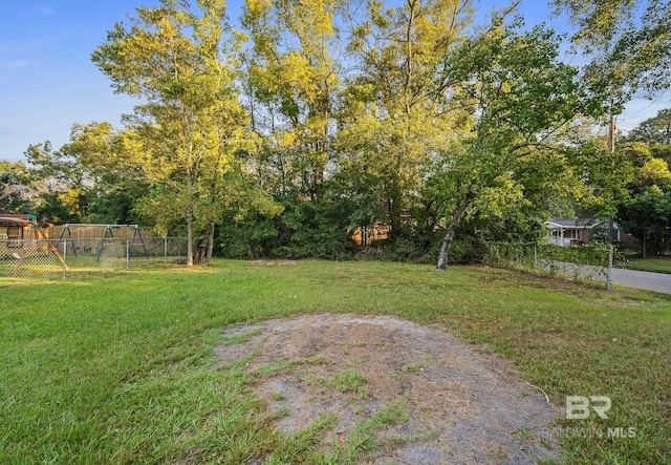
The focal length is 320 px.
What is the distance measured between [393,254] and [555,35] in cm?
945

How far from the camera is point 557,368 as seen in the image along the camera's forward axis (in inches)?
115

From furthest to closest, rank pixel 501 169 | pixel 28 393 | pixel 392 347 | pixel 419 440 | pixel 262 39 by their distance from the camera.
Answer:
pixel 262 39 → pixel 501 169 → pixel 392 347 → pixel 28 393 → pixel 419 440

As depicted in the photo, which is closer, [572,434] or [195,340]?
[572,434]

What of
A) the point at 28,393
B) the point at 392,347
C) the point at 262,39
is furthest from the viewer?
the point at 262,39

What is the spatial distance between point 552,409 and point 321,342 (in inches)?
85.2

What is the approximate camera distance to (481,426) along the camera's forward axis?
2037mm

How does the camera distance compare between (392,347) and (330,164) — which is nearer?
(392,347)

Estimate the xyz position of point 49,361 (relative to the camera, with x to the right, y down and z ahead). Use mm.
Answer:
(-2586, 1167, 2926)

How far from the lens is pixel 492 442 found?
1.89 m

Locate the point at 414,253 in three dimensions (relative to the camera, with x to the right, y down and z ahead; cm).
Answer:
(356, 94, 1455)

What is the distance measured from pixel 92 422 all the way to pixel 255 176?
13.8m

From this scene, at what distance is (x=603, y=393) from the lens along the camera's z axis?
2.48 metres

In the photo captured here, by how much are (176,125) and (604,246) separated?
13322 millimetres

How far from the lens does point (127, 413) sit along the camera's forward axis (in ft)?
7.05

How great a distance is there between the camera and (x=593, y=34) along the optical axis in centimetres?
453

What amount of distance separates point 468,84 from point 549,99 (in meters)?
2.86

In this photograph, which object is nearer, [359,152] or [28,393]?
[28,393]

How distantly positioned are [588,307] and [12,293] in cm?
1046

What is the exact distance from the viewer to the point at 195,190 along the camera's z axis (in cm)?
1108

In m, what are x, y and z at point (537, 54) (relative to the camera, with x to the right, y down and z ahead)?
(5.28, -4.67, 8.46)

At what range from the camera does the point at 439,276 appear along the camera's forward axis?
937 centimetres

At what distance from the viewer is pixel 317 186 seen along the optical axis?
16.6 m
